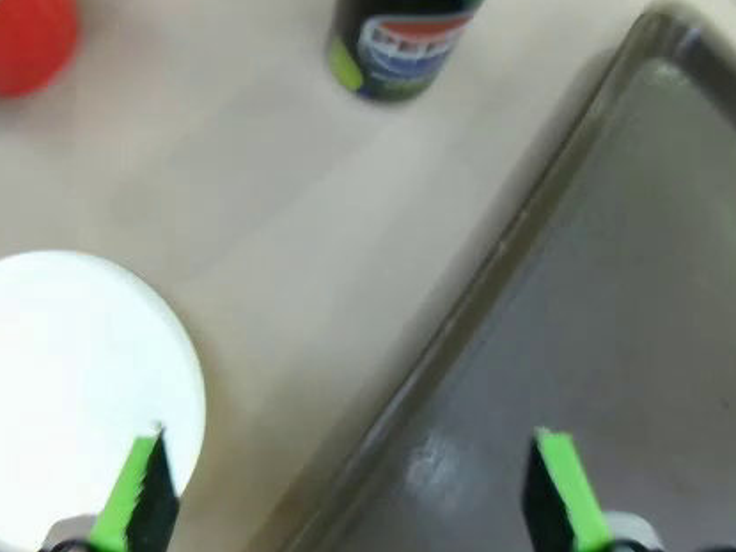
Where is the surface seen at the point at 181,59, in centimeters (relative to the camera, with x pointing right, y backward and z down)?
(-8.2, -26.6, -9.6)

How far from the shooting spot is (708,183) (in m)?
0.294

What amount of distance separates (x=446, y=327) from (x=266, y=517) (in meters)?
0.110

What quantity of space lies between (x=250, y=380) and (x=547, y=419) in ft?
0.427

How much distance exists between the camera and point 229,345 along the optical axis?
0.260m

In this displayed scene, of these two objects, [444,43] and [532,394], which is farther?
[532,394]

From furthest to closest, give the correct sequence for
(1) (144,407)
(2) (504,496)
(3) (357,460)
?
(2) (504,496) → (3) (357,460) → (1) (144,407)

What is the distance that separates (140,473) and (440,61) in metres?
0.192

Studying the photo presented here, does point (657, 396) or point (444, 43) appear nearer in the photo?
point (444, 43)

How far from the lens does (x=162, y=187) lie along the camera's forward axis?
0.855 feet

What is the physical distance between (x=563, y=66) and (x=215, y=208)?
0.177m

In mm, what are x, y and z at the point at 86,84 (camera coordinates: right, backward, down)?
(-125, -259, -86)

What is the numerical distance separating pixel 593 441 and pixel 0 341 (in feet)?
0.820

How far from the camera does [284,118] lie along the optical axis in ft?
0.886

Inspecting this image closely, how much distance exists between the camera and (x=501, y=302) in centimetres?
27.5

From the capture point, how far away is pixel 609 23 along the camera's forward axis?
0.297 m

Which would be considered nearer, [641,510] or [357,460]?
[357,460]

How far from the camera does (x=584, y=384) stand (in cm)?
27.7

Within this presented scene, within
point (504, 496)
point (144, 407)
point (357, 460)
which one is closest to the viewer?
point (144, 407)

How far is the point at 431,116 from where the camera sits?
0.279 metres

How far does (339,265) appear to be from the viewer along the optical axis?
268 mm

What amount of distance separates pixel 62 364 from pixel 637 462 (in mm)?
252

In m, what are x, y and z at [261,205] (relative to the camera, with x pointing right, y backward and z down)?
(-0.045, -0.266, -0.030)
